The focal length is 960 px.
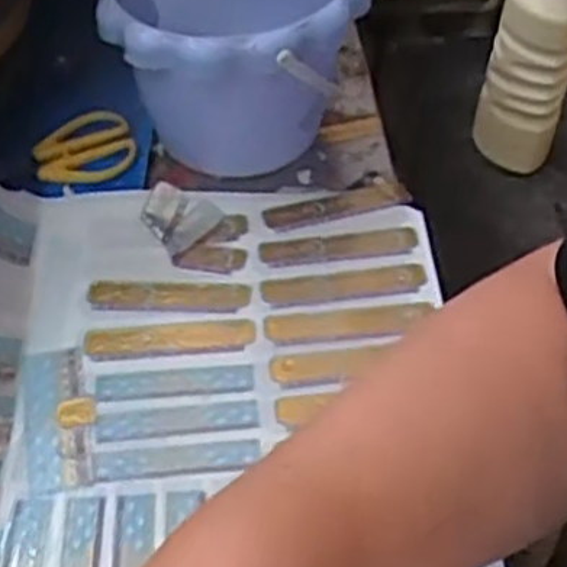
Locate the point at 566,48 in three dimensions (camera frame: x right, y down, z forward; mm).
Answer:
(261, -217, 933)

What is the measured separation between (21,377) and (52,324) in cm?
3.9

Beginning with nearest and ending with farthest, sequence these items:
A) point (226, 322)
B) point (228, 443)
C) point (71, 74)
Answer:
point (228, 443), point (226, 322), point (71, 74)

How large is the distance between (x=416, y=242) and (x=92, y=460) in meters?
0.234

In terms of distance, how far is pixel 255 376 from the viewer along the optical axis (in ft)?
1.644

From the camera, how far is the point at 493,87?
0.983 meters

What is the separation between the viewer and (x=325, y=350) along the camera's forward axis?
0.513 m

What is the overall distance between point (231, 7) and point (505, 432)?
1.445 ft

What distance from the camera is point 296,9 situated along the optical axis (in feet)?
2.041

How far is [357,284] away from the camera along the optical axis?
54.8 cm

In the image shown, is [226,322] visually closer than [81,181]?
Yes

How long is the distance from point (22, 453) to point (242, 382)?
0.119m

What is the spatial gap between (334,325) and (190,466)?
0.390 feet

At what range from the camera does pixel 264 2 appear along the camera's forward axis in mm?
649

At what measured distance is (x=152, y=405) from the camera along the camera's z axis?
488 mm

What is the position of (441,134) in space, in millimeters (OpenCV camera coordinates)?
(177, -168, 1120)

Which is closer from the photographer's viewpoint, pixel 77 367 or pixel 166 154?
pixel 77 367

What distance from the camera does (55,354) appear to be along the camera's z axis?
1.687 ft

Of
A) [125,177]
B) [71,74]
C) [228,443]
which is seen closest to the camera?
[228,443]

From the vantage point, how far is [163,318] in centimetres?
53.1

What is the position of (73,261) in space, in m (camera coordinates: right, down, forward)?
(-0.125, -0.013, 0.560)

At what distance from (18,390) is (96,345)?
49 millimetres

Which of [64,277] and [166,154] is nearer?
[64,277]
